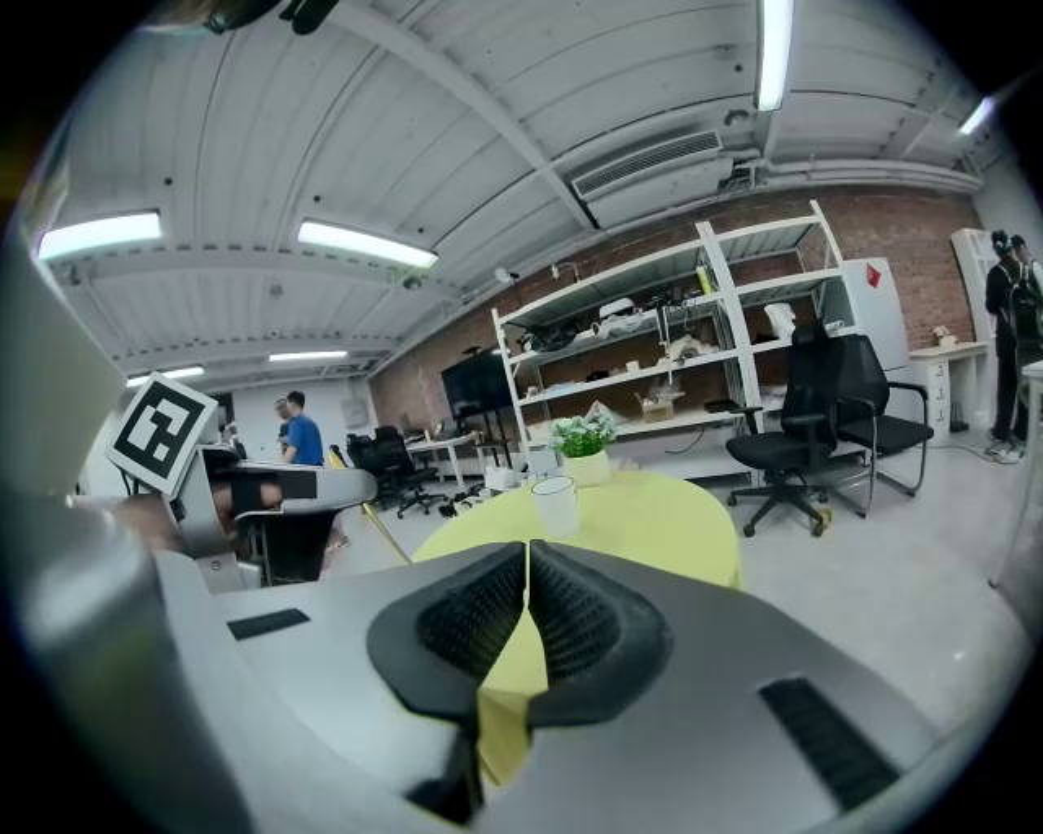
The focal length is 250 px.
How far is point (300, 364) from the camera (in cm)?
402.9
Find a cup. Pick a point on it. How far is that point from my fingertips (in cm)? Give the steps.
Where the fingertips would meet: pixel (510, 535), depth: about 10.7 cm
Cup: pixel (556, 496), depth: about 42.6 cm
Ahead = object depth - fingertip depth = 42.6 - 10.7 = 31.9 cm
Right of the fingertips: about 6.1 cm
Down from the fingertips: about 8.3 cm
Straight-line distance = sqrt(ahead^2 + right^2 + down^2) = sqrt(31.9^2 + 6.1^2 + 8.3^2) = 33.5 cm
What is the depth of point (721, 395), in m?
2.060
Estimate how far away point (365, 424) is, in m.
5.800
